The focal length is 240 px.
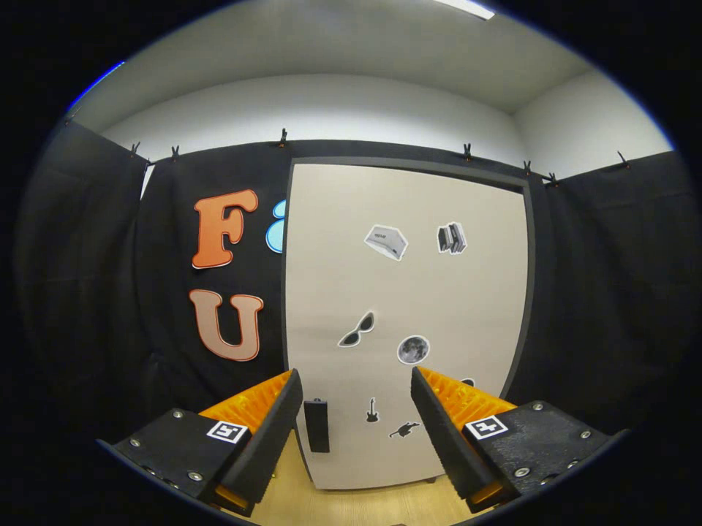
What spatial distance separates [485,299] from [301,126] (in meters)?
1.196

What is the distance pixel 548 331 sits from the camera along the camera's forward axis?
82.0 centimetres

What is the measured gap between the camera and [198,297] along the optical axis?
0.710 meters

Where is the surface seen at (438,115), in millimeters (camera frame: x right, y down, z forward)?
(513, -1027, 1112)

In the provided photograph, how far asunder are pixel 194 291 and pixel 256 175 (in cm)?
51.2

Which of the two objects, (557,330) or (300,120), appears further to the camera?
(300,120)

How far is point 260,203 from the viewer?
28.92 inches

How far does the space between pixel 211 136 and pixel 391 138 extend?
3.152 feet

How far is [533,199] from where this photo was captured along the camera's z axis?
84.6 centimetres

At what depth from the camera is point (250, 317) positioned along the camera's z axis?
712mm

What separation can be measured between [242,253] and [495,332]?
72.5cm

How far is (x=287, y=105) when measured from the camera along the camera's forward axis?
1.005 meters

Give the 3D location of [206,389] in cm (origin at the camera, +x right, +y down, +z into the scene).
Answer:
(-60.0, 58.4, 71.5)

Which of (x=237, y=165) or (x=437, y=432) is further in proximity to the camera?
(x=237, y=165)

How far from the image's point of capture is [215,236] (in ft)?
2.355

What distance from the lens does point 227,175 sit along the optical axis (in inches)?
29.11

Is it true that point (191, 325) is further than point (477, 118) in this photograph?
No
